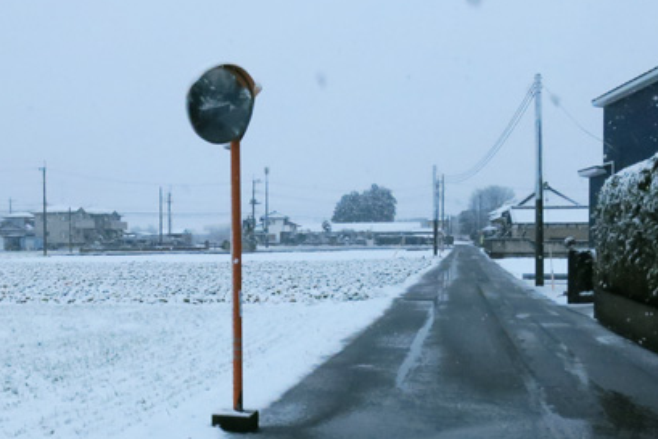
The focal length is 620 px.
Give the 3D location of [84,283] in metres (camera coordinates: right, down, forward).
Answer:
(-9.06, 2.39, 22.29)

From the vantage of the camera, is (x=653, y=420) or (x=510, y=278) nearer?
(x=653, y=420)

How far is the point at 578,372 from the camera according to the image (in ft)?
27.2

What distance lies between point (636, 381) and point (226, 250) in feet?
203

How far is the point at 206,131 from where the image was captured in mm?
5621

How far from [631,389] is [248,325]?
713cm

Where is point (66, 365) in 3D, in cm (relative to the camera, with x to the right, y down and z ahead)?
(-371, 207, 846)

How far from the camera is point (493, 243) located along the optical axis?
52.1 metres

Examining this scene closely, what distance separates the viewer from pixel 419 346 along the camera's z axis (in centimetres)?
1010

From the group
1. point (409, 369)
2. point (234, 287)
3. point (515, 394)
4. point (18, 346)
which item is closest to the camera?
point (234, 287)

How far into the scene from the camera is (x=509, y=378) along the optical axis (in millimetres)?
7821

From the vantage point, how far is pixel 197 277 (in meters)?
25.2

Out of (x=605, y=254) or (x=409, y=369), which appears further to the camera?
(x=605, y=254)

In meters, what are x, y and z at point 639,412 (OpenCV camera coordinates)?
(3.05, 1.91, 6.39)

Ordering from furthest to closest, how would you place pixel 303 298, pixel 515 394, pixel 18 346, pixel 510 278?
pixel 510 278
pixel 303 298
pixel 18 346
pixel 515 394

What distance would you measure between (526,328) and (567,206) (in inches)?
2434

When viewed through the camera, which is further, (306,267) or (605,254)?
(306,267)

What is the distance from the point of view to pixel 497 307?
51.1 feet

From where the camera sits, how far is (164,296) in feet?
58.5

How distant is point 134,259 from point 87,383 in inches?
1552

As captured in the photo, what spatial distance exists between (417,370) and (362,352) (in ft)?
4.67

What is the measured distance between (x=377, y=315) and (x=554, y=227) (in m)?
56.8

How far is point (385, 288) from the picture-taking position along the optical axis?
2104 cm
